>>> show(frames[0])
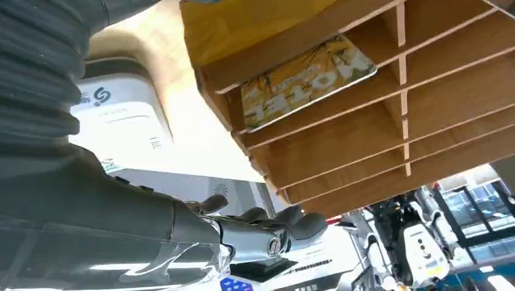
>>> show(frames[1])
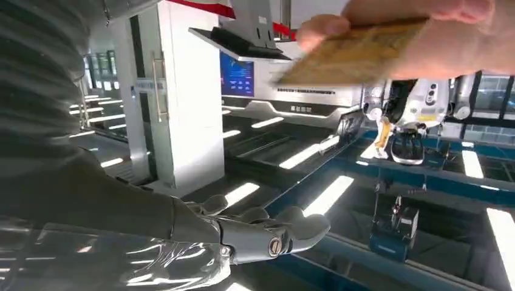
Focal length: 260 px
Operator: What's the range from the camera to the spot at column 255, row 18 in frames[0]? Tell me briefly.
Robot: Looks like 13.3 cm.
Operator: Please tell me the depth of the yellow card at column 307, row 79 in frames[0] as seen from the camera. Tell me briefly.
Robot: The yellow card at column 307, row 79 in frames[0] sits about 10.8 cm away.
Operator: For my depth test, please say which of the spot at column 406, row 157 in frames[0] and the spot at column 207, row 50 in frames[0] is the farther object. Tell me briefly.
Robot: The spot at column 406, row 157 in frames[0], I'd say.
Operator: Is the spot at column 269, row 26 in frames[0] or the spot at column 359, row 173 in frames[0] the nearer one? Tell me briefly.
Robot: The spot at column 269, row 26 in frames[0] is closest.
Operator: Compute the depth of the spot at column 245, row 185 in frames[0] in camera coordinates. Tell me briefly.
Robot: Its depth is about 162.6 cm.
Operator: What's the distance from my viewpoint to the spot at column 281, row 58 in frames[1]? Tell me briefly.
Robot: That's 133.4 cm.
